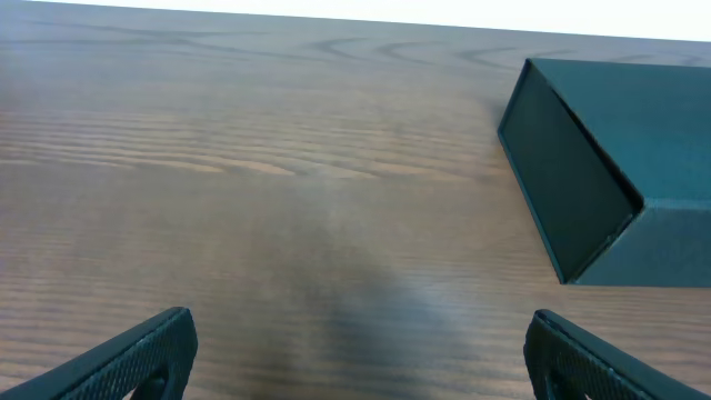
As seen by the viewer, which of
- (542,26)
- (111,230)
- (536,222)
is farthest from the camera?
(542,26)

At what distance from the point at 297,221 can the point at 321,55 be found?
11.00 inches

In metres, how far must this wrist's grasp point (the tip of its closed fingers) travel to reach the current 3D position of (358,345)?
0.136

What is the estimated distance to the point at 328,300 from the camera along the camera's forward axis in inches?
9.41

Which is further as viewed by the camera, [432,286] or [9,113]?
[9,113]

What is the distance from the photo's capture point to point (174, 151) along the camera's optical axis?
0.329 m

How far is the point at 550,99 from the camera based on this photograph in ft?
0.915

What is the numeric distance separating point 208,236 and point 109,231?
0.242 ft

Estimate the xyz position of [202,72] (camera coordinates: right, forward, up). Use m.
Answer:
(-0.185, 0.425, 0.152)

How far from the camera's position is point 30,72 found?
15.97 inches

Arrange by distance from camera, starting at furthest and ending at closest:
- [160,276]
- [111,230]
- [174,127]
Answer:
1. [174,127]
2. [111,230]
3. [160,276]

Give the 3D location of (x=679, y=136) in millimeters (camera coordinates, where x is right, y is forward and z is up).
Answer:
(210, 234, 43)

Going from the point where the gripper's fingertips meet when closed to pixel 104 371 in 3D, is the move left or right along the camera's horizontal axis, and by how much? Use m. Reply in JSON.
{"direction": "left", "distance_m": 0.044}

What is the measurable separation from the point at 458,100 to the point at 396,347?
0.971 ft

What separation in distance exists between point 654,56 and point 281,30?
0.554 metres

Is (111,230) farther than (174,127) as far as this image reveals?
No

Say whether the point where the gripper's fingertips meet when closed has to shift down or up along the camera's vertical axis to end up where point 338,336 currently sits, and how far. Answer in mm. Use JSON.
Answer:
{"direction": "down", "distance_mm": 50}

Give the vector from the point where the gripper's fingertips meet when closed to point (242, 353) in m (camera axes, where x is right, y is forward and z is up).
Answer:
(-0.068, 0.118, -0.057)

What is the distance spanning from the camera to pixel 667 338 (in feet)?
0.766

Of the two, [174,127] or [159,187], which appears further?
[174,127]

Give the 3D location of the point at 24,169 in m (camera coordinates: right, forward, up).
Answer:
(-0.286, 0.305, 0.027)

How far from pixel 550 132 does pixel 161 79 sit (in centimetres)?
40.7

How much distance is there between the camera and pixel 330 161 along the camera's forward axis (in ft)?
1.082

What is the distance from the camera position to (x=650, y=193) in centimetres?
19.3

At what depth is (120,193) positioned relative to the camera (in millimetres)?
292

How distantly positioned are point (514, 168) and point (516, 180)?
0.049 ft

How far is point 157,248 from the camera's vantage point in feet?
0.850
